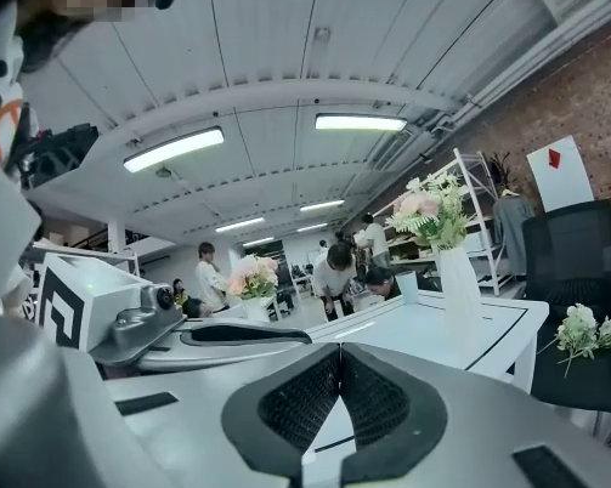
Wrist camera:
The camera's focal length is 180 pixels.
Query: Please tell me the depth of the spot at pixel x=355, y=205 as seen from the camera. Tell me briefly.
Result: Around 4.88 m.
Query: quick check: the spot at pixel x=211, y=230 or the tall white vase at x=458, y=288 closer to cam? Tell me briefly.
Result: The tall white vase at x=458, y=288 is the nearer one.
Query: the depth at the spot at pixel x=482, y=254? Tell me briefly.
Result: Roughly 1.61 m.
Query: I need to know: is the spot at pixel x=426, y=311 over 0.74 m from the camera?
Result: No
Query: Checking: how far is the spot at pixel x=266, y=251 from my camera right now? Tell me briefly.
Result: Around 4.95 m.
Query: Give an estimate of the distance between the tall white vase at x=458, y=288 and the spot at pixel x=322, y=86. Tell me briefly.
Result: Just about 2.15 m.
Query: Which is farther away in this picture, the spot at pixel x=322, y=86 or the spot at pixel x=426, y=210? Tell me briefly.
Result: The spot at pixel x=322, y=86 is farther.
